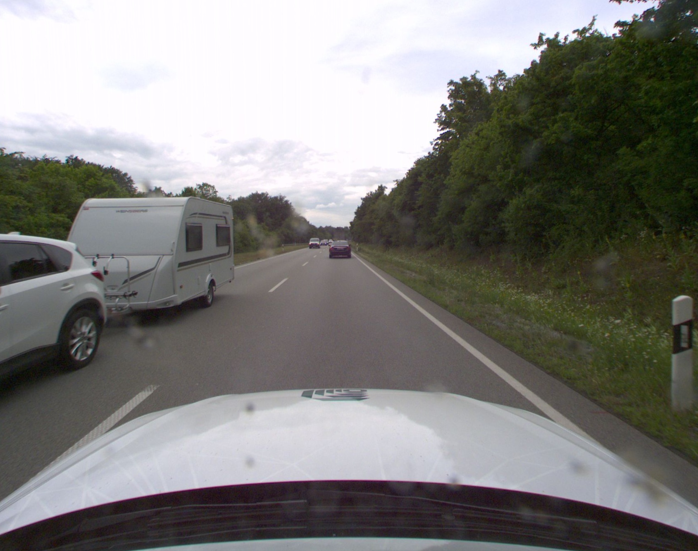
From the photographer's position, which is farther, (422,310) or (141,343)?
(422,310)

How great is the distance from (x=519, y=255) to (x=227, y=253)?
11391 millimetres

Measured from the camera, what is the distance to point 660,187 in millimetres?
10494

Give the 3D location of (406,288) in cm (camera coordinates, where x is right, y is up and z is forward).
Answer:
(173, -36, 1247)

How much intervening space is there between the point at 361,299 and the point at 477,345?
4710 millimetres

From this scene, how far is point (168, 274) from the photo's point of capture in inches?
337

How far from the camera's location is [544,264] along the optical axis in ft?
45.6

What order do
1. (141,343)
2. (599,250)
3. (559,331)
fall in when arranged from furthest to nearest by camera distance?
(599,250)
(559,331)
(141,343)

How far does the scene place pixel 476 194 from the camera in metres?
19.1

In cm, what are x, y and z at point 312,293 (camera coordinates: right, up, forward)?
(-105, -49, 1141)

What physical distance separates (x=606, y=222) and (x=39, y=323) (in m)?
14.3

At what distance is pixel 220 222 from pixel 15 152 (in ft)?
59.1

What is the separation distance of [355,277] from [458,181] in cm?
929

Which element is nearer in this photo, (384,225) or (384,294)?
(384,294)

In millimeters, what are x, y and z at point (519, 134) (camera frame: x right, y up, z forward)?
(6157, 5059, 14441)

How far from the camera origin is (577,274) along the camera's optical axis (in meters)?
11.5

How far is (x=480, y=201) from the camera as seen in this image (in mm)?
18699

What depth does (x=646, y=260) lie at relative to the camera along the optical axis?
10.5m

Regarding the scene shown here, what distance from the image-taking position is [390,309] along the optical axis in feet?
29.3

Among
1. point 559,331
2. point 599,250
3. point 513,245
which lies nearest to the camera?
point 559,331

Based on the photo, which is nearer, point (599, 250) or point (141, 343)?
point (141, 343)

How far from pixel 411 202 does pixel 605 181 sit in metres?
22.5

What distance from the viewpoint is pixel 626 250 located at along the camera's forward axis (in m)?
11.2
